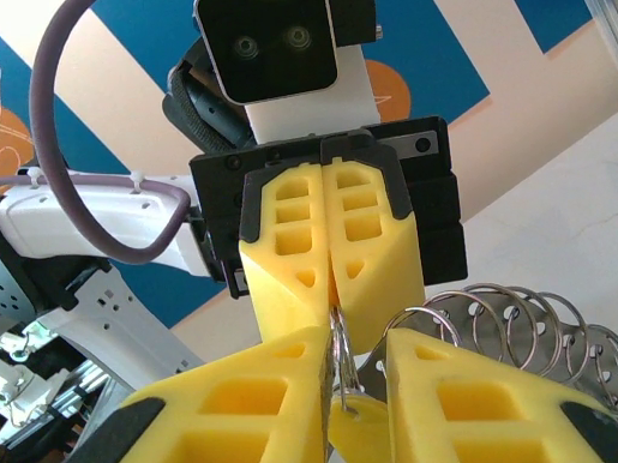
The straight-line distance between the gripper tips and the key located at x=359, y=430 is 1 inch.
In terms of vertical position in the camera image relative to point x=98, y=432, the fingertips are further up.
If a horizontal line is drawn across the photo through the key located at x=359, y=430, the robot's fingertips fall above it.
